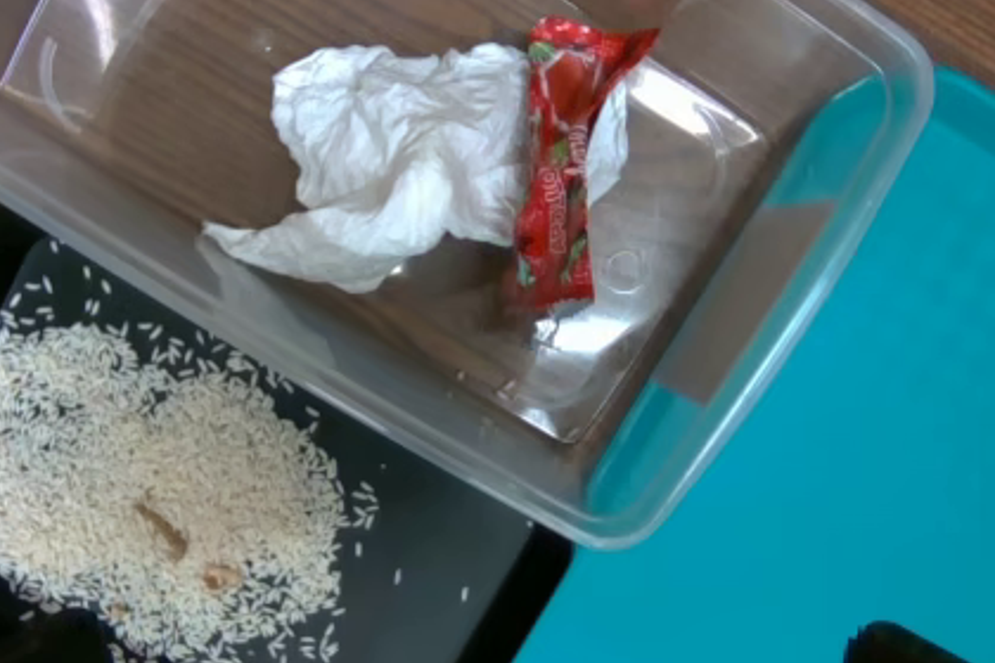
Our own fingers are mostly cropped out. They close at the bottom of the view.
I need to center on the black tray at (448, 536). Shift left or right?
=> Left
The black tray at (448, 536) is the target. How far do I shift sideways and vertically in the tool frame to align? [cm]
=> Left by 1.5cm / down by 14.0cm
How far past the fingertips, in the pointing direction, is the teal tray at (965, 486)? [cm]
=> 21.9cm
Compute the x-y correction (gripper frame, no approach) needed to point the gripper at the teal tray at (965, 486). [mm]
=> Right by 218mm / down by 122mm
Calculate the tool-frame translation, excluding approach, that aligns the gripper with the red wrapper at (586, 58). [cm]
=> Right by 4.1cm / up by 5.4cm
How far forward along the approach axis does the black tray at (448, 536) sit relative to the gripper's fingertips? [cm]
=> 20.6cm
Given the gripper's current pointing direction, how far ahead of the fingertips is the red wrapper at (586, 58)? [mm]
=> 253mm
